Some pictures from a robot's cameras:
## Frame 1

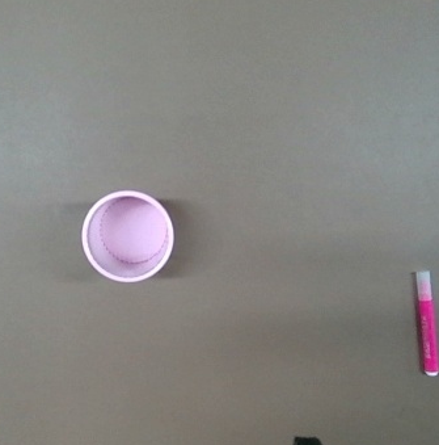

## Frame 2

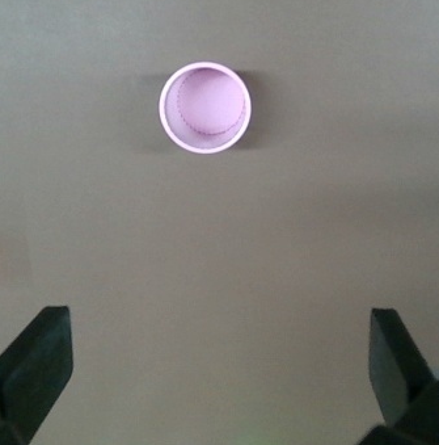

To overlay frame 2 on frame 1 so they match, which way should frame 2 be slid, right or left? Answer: Left
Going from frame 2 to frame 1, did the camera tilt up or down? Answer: Up
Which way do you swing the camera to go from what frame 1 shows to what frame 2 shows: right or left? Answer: Left
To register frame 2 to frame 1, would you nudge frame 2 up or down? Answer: Down
